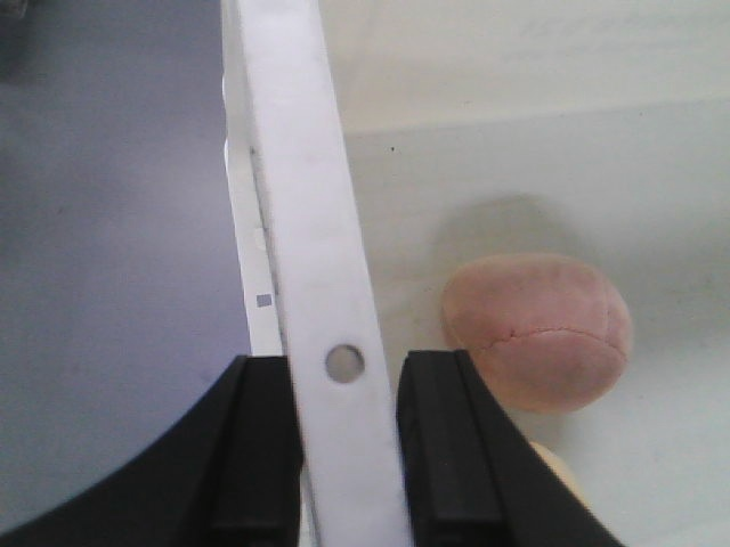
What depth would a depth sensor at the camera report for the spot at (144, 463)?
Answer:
7 cm.
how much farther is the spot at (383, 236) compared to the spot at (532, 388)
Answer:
7 cm.
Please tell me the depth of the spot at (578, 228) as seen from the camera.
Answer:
35 cm.
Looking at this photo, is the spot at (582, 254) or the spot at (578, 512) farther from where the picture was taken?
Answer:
The spot at (582, 254).
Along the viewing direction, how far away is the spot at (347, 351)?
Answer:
9 cm.
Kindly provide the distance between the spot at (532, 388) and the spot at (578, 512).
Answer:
19 cm.
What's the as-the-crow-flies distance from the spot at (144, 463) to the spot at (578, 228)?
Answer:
32 cm.
